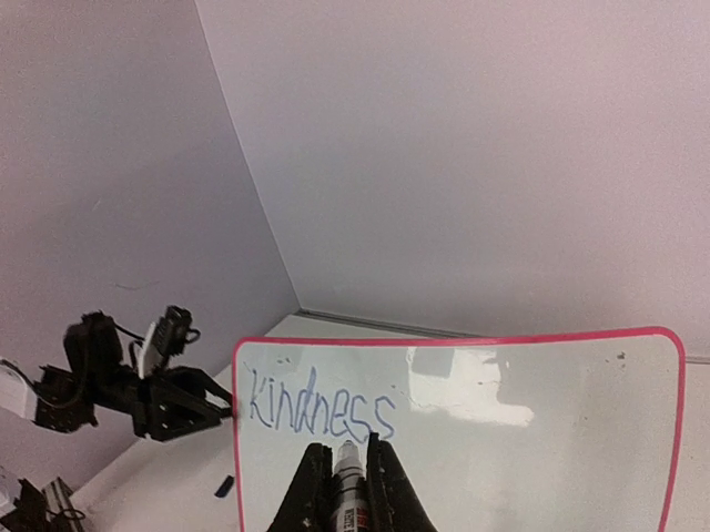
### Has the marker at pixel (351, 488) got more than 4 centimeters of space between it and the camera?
yes

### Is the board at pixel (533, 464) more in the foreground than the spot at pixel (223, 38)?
yes

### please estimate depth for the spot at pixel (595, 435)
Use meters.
I'd estimate 0.229 meters.

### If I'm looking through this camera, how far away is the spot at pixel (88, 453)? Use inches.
Somewhere near 23.6 inches.

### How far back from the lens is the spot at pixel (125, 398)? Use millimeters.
About 375 millimeters.

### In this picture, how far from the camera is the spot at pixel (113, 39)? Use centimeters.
I'd say 60.0 centimeters.

